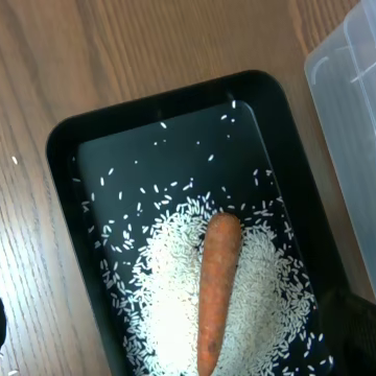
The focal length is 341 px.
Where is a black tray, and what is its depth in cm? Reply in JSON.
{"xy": [64, 146], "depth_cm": 26.2}
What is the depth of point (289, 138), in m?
0.271
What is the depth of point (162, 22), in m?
0.299
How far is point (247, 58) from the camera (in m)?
0.306
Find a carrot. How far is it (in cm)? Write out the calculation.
Location: (218, 274)
Edge pixels: (200, 292), (230, 296)
Apparent size = √((230 - 200)² + (296 - 292)²) = 30 px
Real size ≈ 2.3 cm
Distance from the camera = focal length · real size / apparent size = 341 · 2.3 / 30 = 26.1 cm
